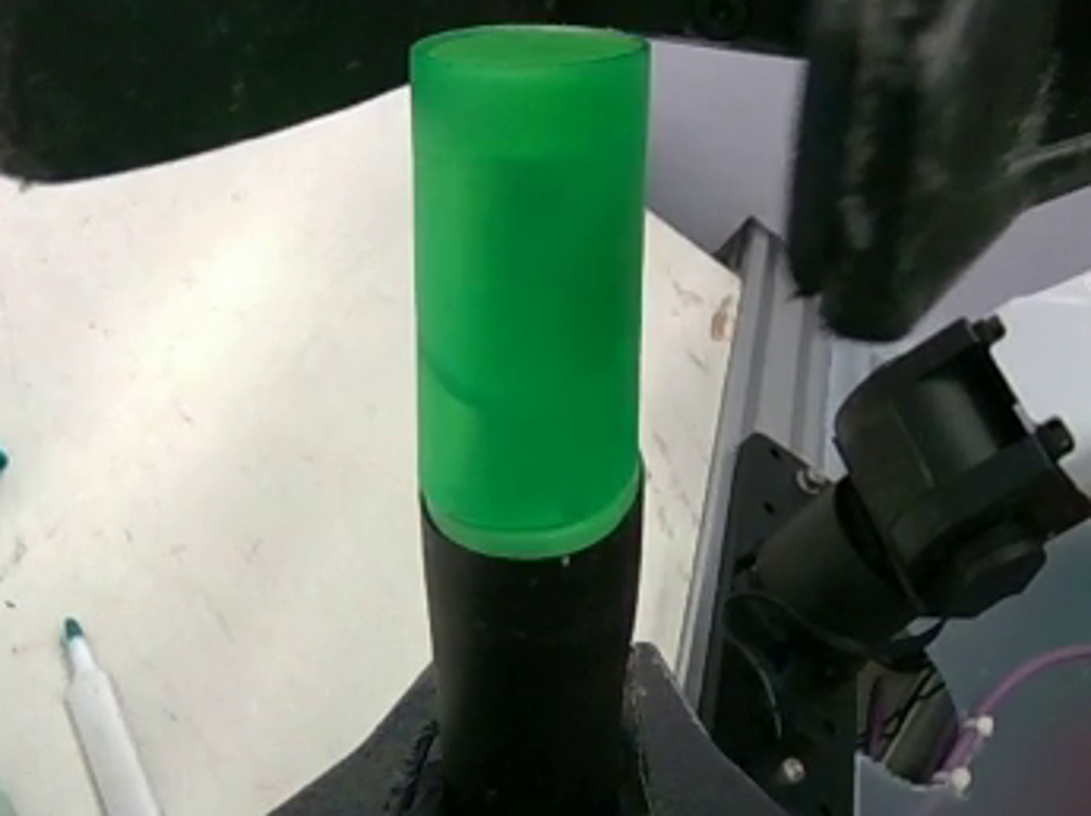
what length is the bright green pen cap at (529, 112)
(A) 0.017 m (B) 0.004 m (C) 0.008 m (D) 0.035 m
D
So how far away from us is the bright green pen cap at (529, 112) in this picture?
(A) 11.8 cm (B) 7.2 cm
B
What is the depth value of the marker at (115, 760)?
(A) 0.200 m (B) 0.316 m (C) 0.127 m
B
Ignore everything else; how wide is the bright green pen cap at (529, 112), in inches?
0.6 in
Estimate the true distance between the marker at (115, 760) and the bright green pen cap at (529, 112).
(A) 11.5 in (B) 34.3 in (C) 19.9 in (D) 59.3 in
A
